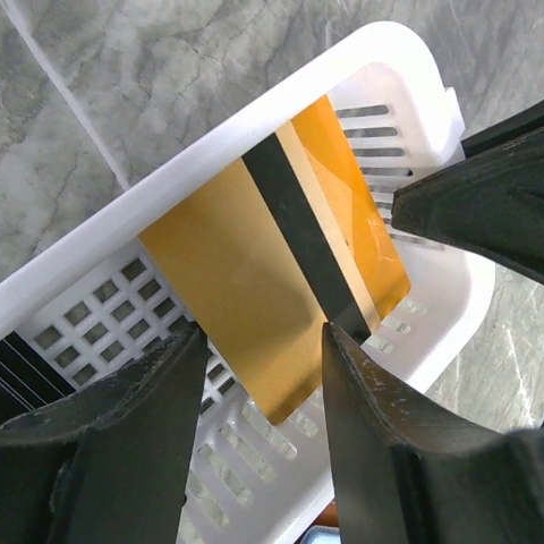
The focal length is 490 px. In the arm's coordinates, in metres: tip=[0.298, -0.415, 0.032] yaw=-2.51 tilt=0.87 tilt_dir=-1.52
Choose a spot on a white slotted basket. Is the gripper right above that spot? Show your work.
White slotted basket: at (91, 305)
Going straight down, the gripper lands at: (262, 332)
Error right in the picture ≈ -0.047 m
Error up in the picture ≈ 0.013 m
Picture right, in the arm's axes = (cos(yaw), sin(yaw)) = (cos(-2.51), sin(-2.51)) = (-0.807, -0.590)
Picture up, in the arm's axes = (-sin(yaw), cos(yaw)) = (0.590, -0.807)
Move = error right * picture right + error up * picture up = -0.047 * (-0.807, -0.590) + 0.013 * (0.590, -0.807) = (0.046, 0.017) m
Target = tip + move = (0.298, -0.415) + (0.046, 0.017) = (0.344, -0.398) m
Distance to move = sqrt(0.046^2 + 0.017^2) = 0.049 m
Lined up (within 0.02 m)? 0.049 >= 0.02, so no
